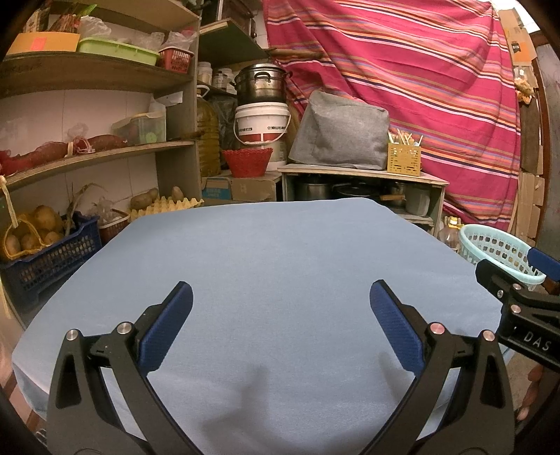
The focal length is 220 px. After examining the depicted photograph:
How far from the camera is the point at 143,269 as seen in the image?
296 millimetres

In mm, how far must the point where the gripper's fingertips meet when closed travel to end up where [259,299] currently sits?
127

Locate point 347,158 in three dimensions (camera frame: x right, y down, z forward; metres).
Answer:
(0.304, -0.292, 0.919)

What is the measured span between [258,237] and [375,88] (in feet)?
3.666

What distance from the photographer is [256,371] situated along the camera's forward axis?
0.488ft

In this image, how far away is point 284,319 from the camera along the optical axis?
210 millimetres

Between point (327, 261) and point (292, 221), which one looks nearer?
point (327, 261)

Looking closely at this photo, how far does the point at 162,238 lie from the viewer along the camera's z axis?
0.411 meters

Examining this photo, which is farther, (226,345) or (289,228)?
(289,228)

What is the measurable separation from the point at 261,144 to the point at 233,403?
1073 mm

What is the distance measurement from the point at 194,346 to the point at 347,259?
0.800 feet

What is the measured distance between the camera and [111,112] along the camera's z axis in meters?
0.579

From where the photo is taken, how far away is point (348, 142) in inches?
34.69

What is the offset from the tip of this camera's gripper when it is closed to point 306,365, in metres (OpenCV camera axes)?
(0.022, 0.086, 0.023)

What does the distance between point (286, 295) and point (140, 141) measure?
72.2 cm

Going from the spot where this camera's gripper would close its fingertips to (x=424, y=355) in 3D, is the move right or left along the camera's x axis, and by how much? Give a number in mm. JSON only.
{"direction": "right", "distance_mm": 52}

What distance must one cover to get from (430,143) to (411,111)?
0.706ft

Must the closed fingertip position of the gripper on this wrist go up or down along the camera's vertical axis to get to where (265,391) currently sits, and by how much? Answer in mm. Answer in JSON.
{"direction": "down", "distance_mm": 96}

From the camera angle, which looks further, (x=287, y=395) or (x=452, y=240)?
(x=452, y=240)

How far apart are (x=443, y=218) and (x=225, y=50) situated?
169.4 centimetres

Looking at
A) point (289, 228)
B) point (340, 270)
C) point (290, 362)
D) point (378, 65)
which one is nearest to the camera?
point (290, 362)

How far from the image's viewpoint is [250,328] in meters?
0.197

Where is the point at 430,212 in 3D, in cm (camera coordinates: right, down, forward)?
(70.0, -4.7, 83.3)

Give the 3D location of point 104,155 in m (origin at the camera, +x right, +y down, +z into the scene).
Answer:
(-0.473, -0.181, 0.415)

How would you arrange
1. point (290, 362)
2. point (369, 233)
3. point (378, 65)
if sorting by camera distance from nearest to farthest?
point (290, 362) → point (369, 233) → point (378, 65)

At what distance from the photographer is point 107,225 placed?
0.486 metres

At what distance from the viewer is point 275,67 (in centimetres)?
91.9
